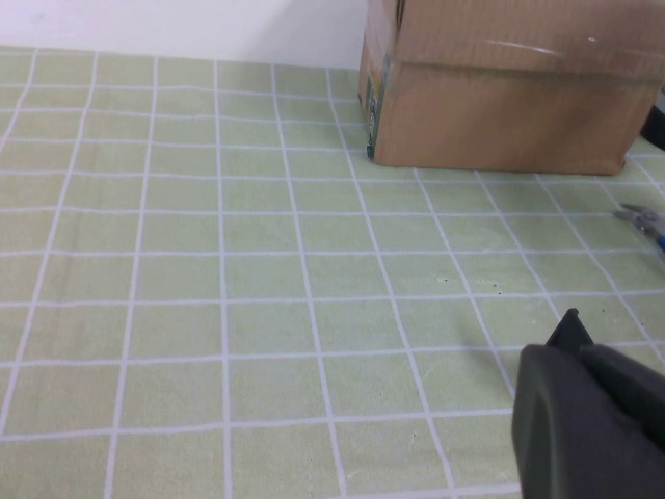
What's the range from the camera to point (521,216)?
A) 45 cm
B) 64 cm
A

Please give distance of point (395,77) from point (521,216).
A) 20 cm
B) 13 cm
B

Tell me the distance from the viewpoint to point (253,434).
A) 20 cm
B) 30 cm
B

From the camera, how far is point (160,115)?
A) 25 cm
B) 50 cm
B

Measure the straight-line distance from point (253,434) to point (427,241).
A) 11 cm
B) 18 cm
B

